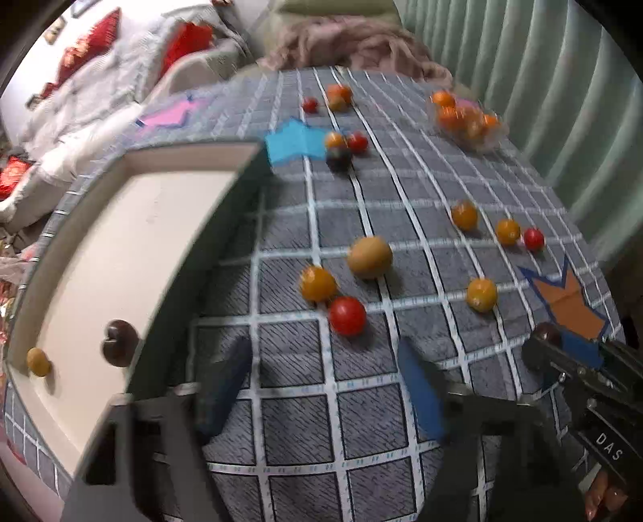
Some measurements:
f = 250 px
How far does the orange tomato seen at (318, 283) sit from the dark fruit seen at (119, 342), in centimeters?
~12.2 cm
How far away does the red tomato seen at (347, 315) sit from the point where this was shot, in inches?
~4.9 in
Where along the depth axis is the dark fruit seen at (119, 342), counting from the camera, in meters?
~0.101 m
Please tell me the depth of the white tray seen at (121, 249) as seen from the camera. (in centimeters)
~16.0 cm
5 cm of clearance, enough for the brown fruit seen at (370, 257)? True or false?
true
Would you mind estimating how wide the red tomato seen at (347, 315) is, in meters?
~0.019 m
